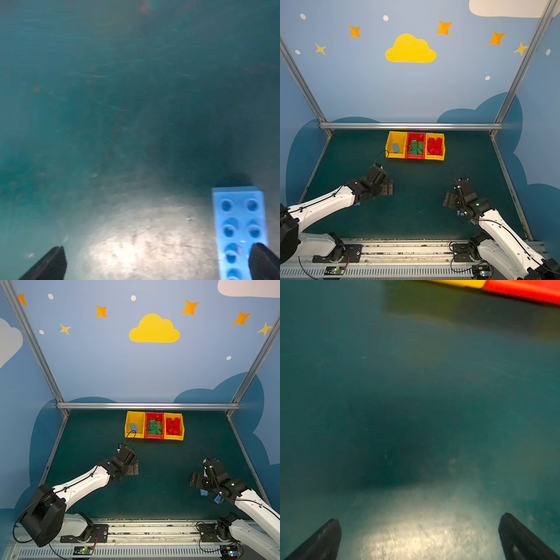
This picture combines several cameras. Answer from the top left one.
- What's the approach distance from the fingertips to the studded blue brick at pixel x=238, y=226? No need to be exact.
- 3 cm
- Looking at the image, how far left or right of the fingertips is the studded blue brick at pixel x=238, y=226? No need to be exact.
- 6 cm right
